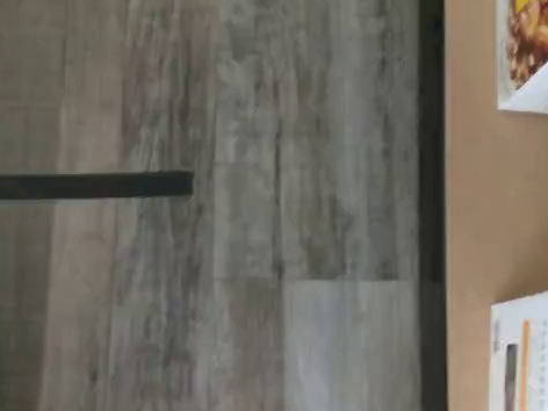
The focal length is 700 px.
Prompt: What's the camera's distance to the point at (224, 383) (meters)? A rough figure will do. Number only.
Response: 0.49

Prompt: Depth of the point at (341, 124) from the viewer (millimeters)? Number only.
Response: 533

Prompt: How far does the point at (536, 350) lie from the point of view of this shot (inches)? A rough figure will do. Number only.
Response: 14

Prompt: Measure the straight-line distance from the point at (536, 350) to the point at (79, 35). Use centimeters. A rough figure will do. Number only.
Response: 40

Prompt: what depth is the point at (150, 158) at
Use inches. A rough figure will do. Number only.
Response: 21

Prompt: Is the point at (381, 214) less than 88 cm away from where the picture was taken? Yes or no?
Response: yes

